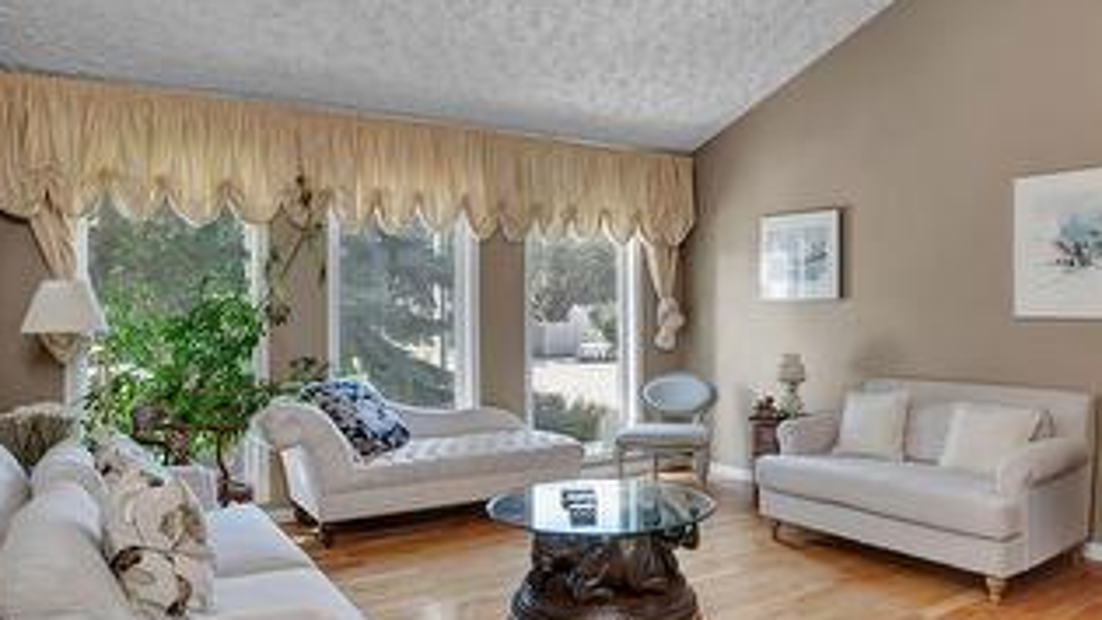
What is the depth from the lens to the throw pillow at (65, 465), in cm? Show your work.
Edge pixels: (29, 479), (101, 480)
True size across the view: about 22.1 cm
Size in the image = sqrt((101 - 29)^2 + (480 - 479)^2) = 72 px
Focal length: about 840 px
Distance = focal length * true size / size in the image = 840 * 22.1 / 72 = 257.8 cm
